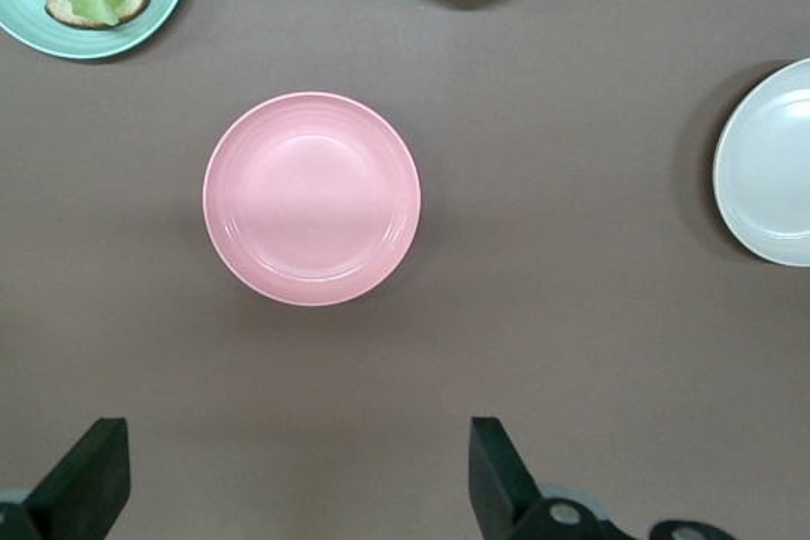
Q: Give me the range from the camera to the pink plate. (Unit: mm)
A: around 545 mm
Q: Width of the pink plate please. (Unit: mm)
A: around 198 mm
